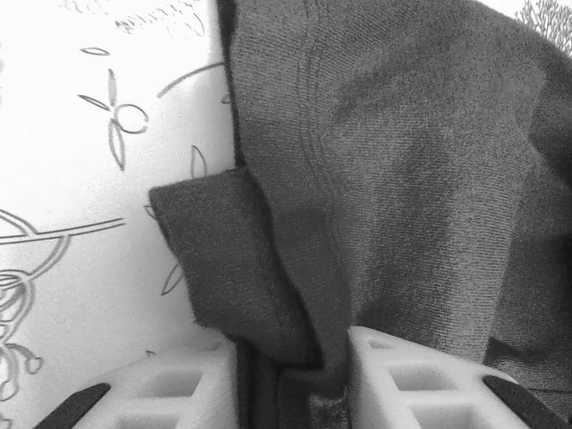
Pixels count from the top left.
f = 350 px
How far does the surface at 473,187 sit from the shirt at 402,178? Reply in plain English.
It's about 23 mm.
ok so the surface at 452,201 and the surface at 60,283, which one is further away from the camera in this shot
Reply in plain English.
The surface at 452,201 lies farther out.
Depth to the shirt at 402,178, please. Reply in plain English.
The shirt at 402,178 sits about 104 mm away.
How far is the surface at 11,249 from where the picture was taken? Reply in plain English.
70 mm or so.
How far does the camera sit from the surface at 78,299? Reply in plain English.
The camera is 76 mm from the surface at 78,299.
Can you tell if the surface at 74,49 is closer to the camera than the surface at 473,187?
yes
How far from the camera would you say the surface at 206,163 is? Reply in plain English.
Depth: 86 mm.
